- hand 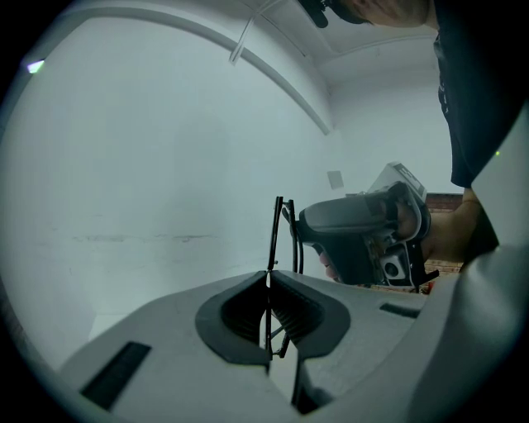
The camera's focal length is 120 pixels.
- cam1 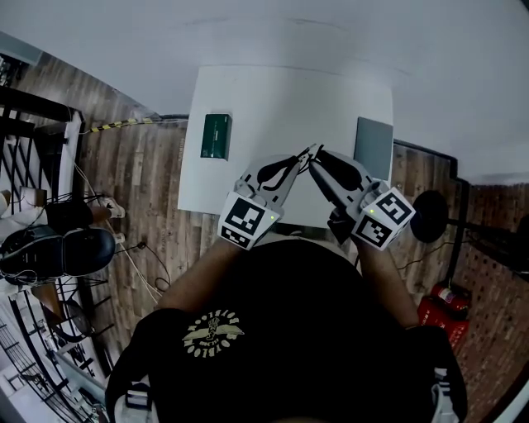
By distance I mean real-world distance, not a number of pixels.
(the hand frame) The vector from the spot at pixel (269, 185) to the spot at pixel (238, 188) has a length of 19.3 centimeters.
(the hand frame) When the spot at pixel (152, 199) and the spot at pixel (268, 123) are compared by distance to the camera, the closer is the spot at pixel (152, 199).
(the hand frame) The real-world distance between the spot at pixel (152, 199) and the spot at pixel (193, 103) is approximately 40.8 centimeters.
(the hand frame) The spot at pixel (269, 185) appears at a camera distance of 67.5 centimeters.
